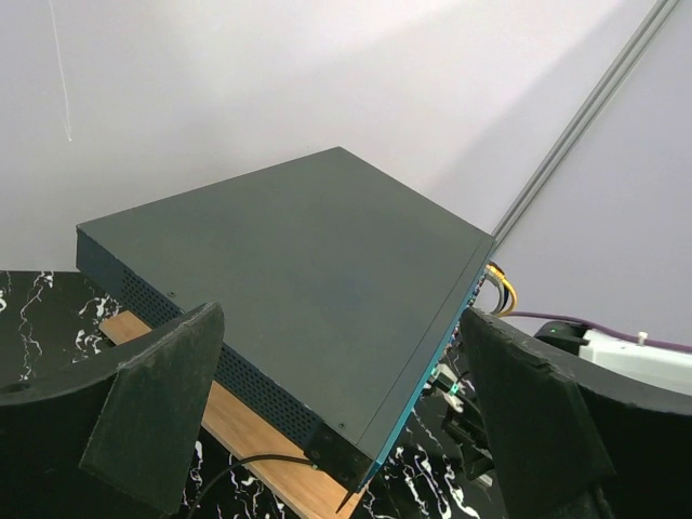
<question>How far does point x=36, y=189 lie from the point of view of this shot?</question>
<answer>57.1 cm.</answer>
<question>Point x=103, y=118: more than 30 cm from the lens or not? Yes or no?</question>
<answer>Yes.</answer>
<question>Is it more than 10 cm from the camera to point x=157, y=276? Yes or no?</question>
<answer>Yes.</answer>
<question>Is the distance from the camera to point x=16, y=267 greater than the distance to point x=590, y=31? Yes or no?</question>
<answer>No.</answer>
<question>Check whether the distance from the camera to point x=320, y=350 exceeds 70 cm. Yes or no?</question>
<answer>No.</answer>
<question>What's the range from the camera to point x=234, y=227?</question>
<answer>39.9 cm.</answer>
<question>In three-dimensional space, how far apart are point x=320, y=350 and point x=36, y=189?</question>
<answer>50.6 cm.</answer>
